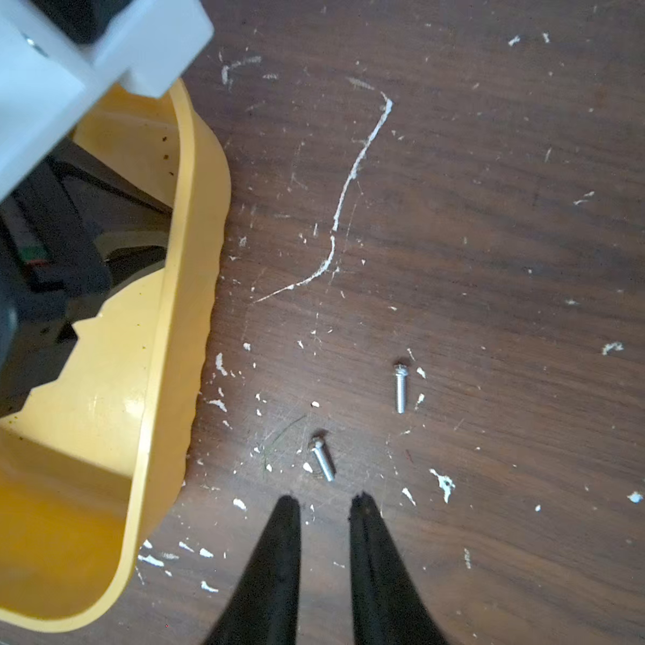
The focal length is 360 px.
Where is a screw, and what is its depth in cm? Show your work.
Pixel: (399, 368)
Endpoints: (401, 364), (401, 413)
Span in pixels = 413 − 364 = 49 px
Physical span ≈ 2.5 cm
Depth = focal length × physical span / span in pixels = 360 × 2.5 / 49 = 18.4 cm
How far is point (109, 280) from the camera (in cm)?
11.9
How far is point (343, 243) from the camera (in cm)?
19.4
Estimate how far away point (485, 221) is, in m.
0.18
